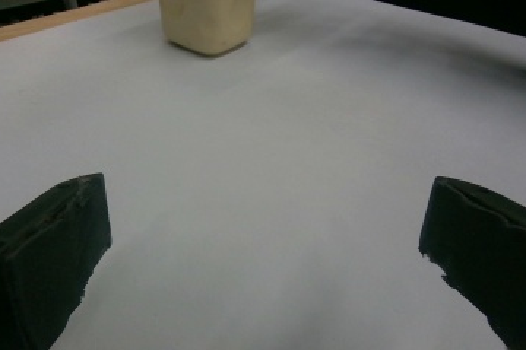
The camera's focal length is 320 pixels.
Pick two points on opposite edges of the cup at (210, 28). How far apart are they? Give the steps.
True span ≈ 9.8 cm
Edge pixels: (162, 28), (252, 28)
Span in pixels = 252 - 162 = 90 px
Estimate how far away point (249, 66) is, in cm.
33.2
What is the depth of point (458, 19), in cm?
52.2
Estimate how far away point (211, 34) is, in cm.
31.9
